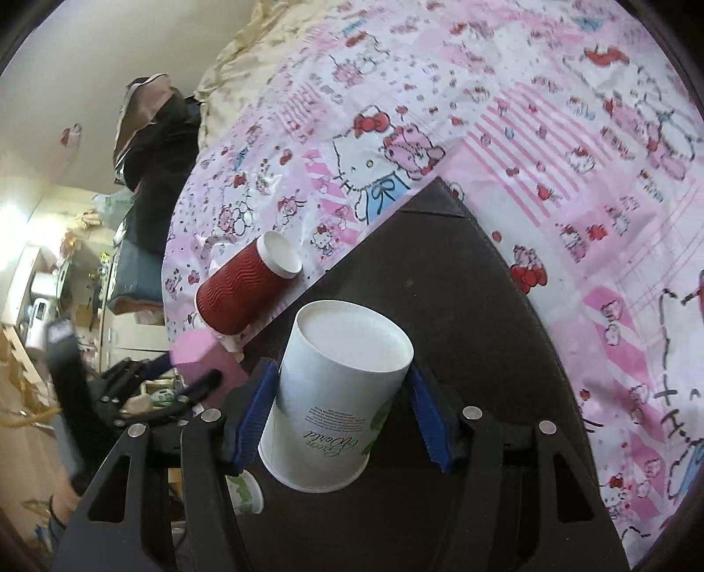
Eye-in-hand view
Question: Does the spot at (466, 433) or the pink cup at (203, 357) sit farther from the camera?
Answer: The pink cup at (203, 357).

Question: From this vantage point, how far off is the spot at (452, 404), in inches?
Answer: Approximately 3.3in.

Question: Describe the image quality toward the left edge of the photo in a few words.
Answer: Somewhat blurry, with a bright glare.

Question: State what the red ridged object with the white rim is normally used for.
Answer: It is a cup, normally used for holding drinks.

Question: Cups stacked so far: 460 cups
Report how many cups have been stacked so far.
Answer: So far, 460 cups have been stacked.

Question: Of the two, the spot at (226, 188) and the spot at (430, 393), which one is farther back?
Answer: The spot at (226, 188).

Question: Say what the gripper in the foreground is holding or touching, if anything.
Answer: The gripper is holding a white paper cup with printed writing on it between its blue-tipped fingers.

